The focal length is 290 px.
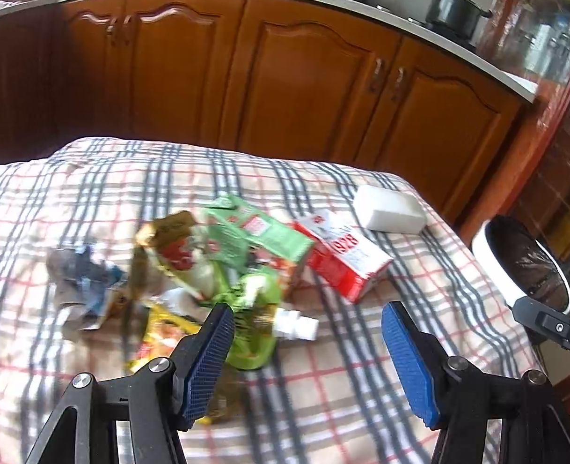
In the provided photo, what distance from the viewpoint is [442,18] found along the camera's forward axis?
705mm

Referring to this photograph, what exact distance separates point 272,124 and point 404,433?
88.1 centimetres

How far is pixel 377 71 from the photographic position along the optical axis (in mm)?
709

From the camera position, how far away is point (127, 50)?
761mm

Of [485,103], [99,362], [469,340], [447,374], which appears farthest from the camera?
[485,103]

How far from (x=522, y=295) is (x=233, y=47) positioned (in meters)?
0.91

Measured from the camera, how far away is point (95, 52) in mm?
763

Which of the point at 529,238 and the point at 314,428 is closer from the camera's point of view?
the point at 314,428

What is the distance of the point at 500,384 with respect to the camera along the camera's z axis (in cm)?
5.9

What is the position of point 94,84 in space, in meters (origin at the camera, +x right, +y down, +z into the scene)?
(-0.758, -0.571, 0.844)

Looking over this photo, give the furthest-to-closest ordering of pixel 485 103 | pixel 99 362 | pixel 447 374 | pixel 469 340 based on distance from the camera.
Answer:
1. pixel 485 103
2. pixel 469 340
3. pixel 99 362
4. pixel 447 374

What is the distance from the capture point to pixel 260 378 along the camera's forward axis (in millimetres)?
182

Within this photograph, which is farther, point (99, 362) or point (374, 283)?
point (374, 283)

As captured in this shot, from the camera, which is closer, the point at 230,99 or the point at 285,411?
the point at 285,411

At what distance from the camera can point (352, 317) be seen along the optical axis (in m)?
0.24

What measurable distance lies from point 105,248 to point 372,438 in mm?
268

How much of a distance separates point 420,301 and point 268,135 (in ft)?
2.54

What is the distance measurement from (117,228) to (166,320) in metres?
0.14

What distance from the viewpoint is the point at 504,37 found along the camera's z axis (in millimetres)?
792

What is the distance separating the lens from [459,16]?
668 mm

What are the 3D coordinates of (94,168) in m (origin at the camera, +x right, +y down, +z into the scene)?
(-0.242, -0.079, 0.301)

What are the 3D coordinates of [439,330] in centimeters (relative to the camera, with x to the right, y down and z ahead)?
(14.5, 9.4, 23.6)

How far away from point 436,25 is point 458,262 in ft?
3.02
